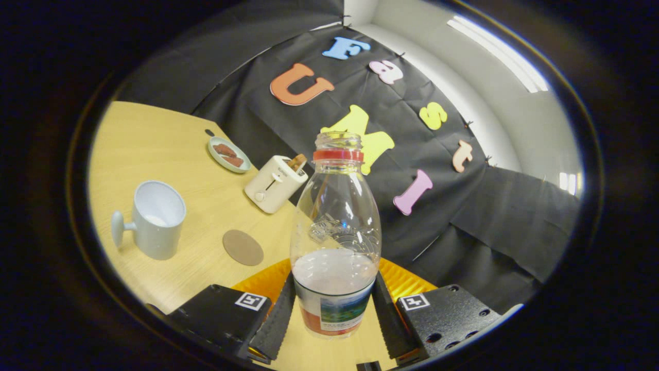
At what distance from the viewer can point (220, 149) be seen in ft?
1.706

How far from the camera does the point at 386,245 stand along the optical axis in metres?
0.934

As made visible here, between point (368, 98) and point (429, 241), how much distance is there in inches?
44.22

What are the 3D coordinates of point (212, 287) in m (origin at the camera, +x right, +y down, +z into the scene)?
(-0.068, 0.062, 0.060)

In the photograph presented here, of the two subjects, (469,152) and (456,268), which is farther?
(469,152)

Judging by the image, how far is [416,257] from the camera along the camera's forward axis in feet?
3.128

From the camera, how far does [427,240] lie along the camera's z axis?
3.214ft

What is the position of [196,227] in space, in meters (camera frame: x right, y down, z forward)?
(-0.253, 0.076, 0.227)

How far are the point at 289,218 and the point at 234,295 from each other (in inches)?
20.74

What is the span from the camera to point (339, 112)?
790 mm

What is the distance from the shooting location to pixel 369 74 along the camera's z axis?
2.596 ft

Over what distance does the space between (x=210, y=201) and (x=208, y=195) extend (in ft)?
0.071

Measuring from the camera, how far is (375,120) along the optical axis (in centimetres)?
83.8

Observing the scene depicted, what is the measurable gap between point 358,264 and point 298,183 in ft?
1.308

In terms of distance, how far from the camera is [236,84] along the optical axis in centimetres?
66.1

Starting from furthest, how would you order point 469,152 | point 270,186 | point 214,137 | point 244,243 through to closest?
point 469,152
point 214,137
point 270,186
point 244,243

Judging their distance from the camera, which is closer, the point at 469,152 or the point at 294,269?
the point at 294,269

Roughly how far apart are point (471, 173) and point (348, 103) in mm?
1090

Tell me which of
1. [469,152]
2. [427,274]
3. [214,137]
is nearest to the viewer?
[214,137]

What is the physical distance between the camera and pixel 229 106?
2.254ft

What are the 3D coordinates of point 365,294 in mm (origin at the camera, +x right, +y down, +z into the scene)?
(20, 77, 89)

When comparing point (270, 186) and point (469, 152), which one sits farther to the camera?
point (469, 152)
